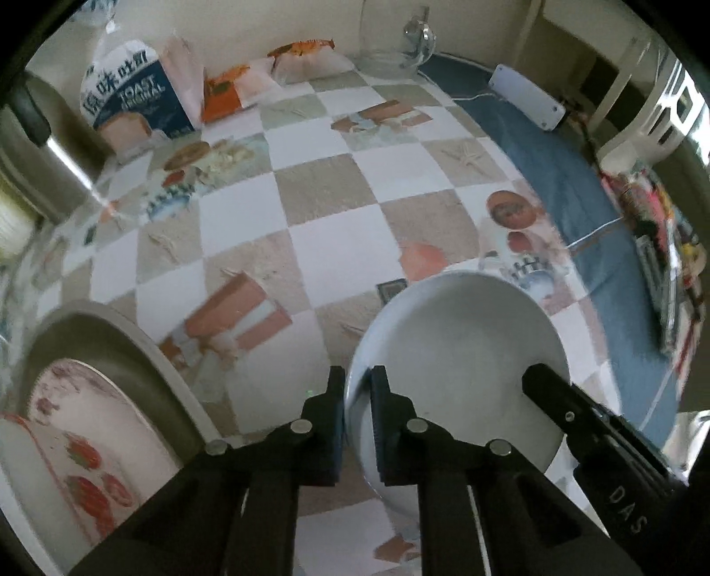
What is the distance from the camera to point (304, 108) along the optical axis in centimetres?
22.6

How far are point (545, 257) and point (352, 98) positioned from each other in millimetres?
249

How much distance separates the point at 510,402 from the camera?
12.3cm

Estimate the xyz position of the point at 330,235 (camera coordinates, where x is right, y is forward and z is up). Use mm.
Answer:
(-16, 179, 46)

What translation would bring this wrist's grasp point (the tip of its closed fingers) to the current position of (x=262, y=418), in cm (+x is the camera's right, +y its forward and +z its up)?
(-5.4, 1.3, -3.2)

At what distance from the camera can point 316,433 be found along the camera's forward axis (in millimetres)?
76

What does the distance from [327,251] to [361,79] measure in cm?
25.5

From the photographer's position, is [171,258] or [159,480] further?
[171,258]

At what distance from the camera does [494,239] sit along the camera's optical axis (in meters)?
0.184

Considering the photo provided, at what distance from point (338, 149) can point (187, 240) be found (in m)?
0.144

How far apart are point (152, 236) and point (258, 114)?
16.5 centimetres

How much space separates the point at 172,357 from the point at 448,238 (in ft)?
0.684

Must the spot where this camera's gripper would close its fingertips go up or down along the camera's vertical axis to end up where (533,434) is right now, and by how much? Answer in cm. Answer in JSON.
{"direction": "down", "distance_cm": 3.2}

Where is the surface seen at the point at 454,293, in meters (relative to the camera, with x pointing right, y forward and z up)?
(0.049, 0.129, 0.005)

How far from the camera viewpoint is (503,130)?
9.08 inches

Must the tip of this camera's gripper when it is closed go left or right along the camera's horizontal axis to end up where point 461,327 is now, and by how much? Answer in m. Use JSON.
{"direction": "right", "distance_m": 0.055}

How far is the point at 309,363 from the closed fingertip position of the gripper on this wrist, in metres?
0.035

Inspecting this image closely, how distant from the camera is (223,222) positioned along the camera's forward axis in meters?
0.181

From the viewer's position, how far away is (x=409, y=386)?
0.424 feet

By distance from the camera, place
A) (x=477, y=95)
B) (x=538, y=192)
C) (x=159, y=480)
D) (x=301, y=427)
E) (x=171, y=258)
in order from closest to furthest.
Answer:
(x=301, y=427)
(x=159, y=480)
(x=171, y=258)
(x=538, y=192)
(x=477, y=95)

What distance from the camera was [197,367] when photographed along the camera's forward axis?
5.93 inches

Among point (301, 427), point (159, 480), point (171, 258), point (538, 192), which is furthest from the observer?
point (538, 192)

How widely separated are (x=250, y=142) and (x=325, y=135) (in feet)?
0.233

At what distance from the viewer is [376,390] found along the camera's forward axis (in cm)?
9.8

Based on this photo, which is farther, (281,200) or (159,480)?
(281,200)

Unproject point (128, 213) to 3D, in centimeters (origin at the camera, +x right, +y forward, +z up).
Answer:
(-21.7, 18.4, 8.7)

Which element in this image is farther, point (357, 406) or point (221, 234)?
point (221, 234)
